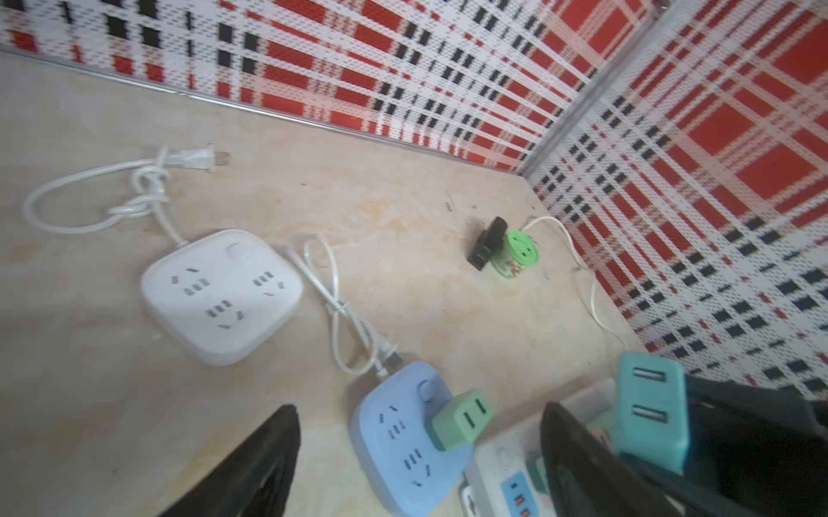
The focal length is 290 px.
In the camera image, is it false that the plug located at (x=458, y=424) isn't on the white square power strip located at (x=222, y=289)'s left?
no
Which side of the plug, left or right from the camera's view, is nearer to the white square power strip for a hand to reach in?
left
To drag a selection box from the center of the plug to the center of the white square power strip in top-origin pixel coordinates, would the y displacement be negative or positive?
negative
